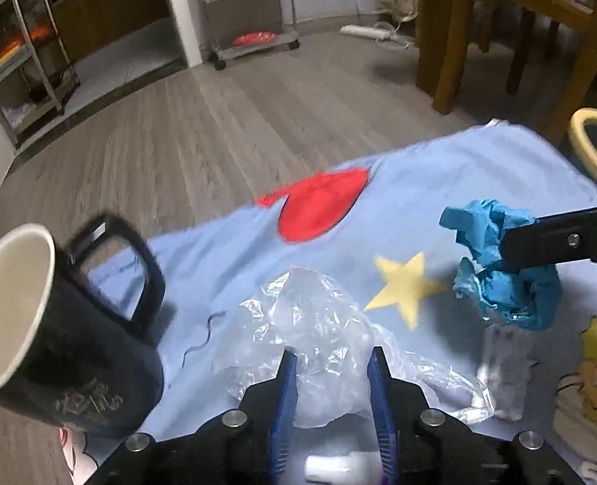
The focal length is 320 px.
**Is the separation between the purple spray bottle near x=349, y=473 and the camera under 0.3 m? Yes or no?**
yes

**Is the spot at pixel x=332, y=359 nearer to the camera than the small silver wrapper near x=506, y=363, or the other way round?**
the spot at pixel x=332, y=359

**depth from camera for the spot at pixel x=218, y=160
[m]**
about 0.711 m

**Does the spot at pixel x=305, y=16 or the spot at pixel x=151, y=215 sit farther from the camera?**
the spot at pixel x=305, y=16

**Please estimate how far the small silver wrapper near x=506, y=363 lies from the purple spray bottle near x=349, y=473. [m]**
about 0.113 m

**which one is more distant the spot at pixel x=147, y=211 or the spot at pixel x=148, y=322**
the spot at pixel x=147, y=211

